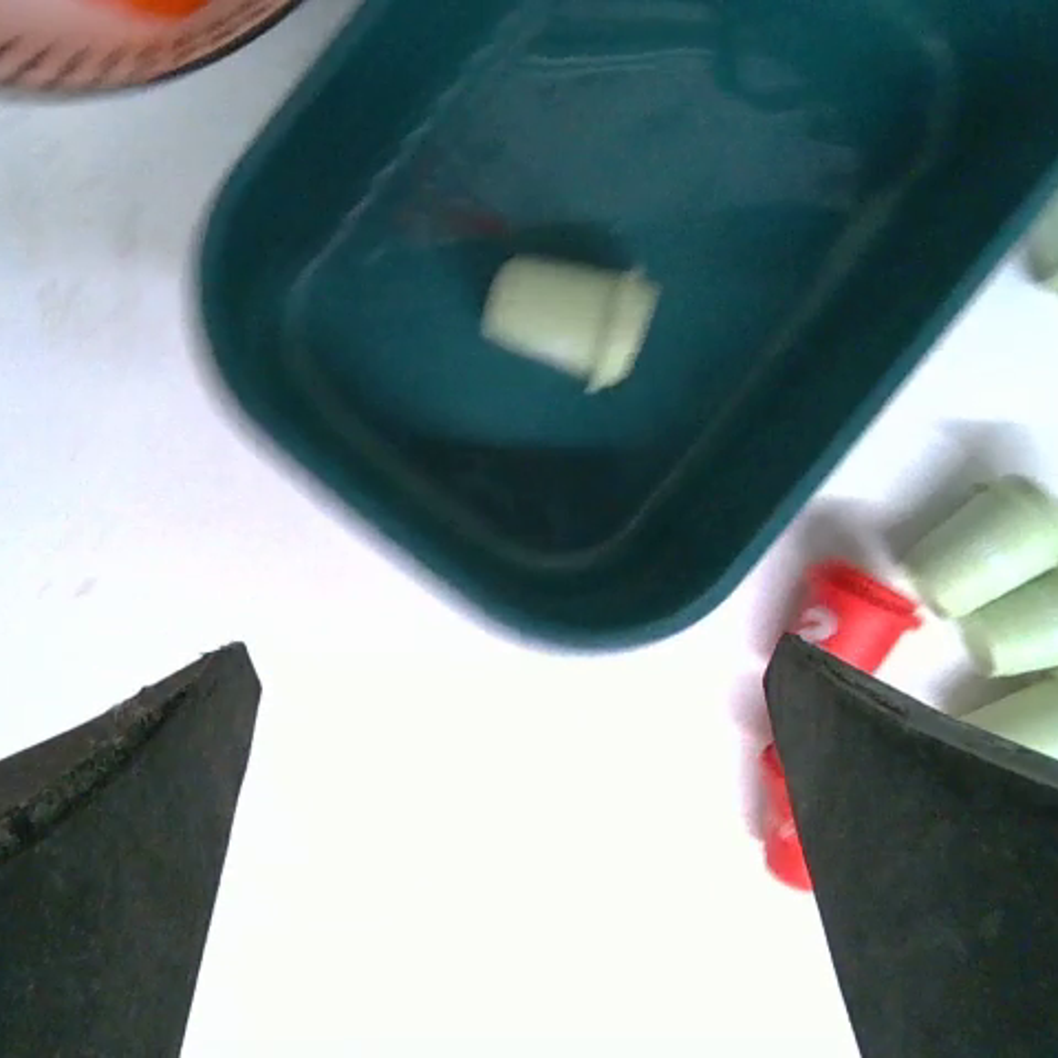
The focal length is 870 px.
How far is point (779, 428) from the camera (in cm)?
24.9
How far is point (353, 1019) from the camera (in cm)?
28.9
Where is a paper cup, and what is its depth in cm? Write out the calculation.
Pixel: (1010, 534)
Edge pixels: (967, 501), (1010, 590)
Apparent size = √((1010 − 967)² + (590 − 501)²) = 99 px
True size ≈ 3.0 cm
Depth = focal length × true size ÷ apparent size = 870 × 3.0 ÷ 99 = 26.4 cm
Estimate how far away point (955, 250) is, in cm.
22.9
